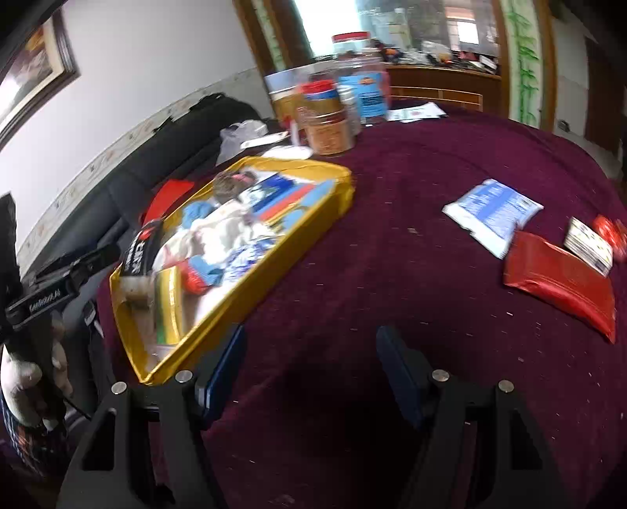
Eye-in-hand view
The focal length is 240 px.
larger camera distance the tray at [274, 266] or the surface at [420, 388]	the tray at [274, 266]
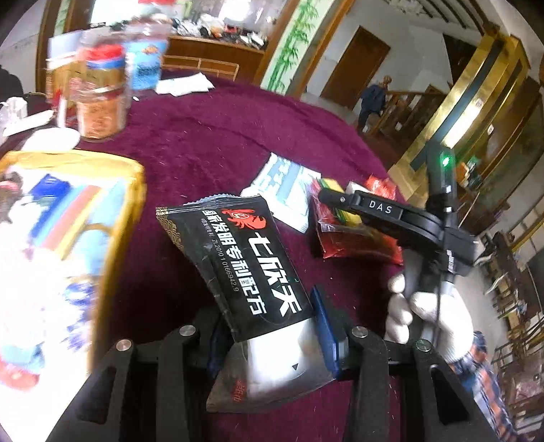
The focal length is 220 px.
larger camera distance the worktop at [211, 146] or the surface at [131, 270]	the worktop at [211, 146]
